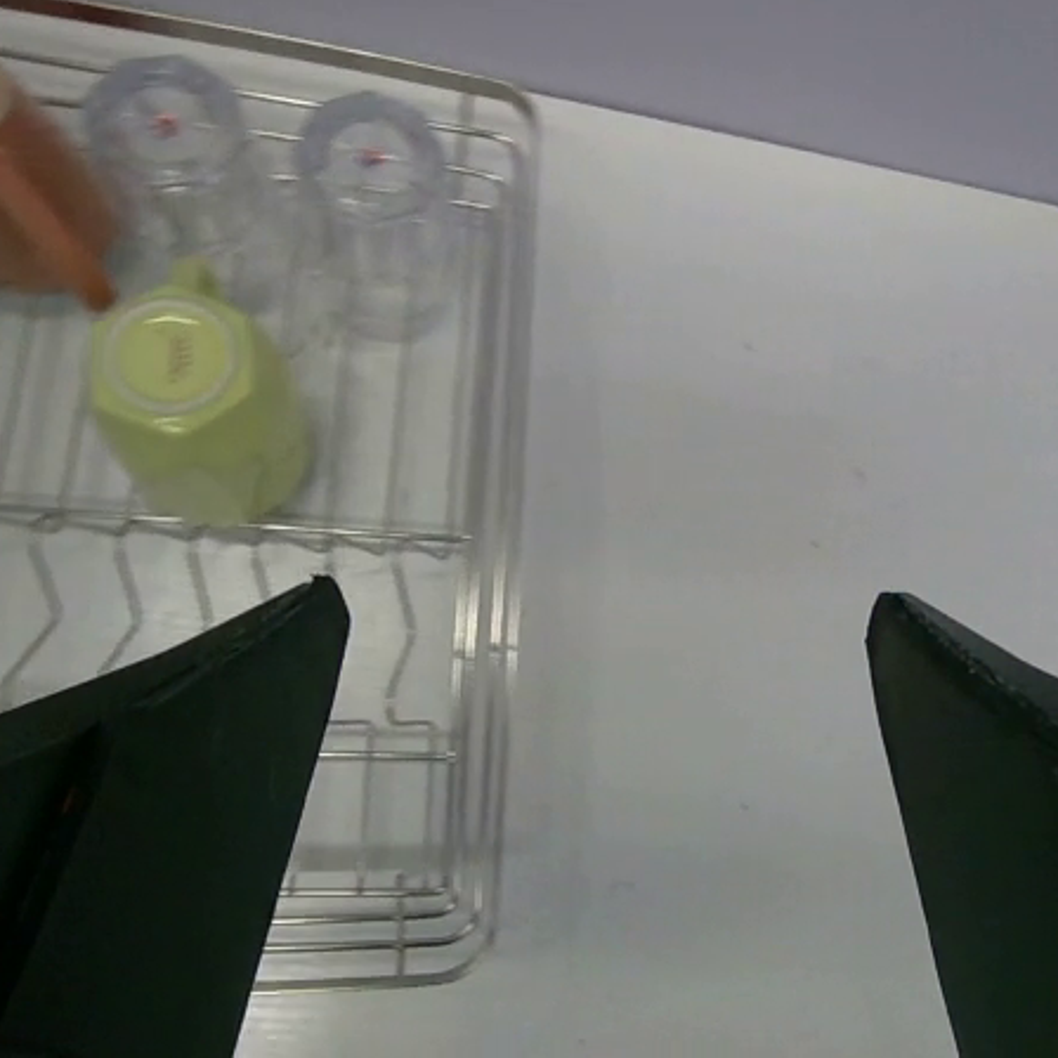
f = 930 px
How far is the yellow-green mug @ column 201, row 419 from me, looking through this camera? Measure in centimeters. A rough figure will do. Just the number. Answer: 35
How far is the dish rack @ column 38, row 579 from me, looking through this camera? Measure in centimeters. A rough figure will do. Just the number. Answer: 45
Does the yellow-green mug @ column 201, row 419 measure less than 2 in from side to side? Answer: no
